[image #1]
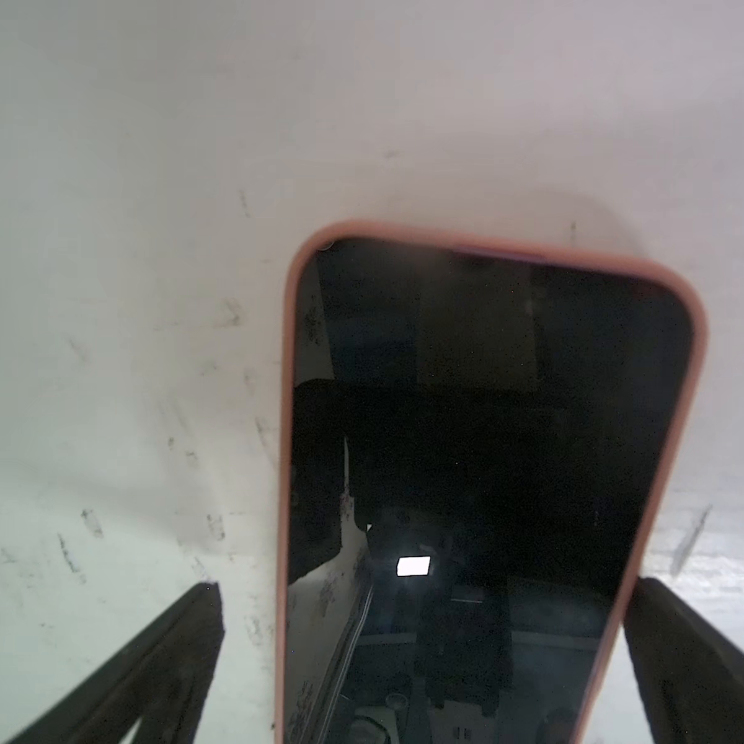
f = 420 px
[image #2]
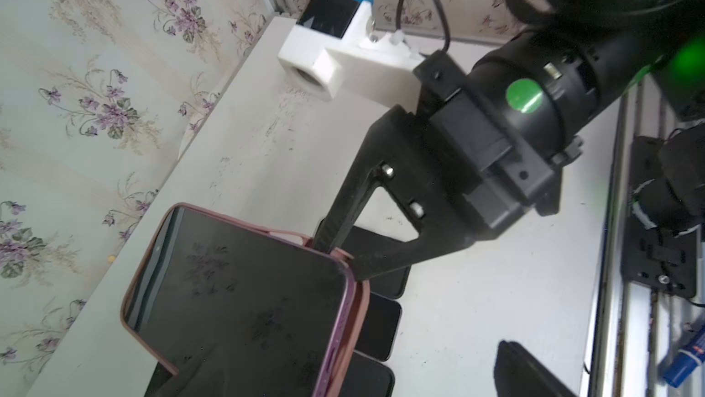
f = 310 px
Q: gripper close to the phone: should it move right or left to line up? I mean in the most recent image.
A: left
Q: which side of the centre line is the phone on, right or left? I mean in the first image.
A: right
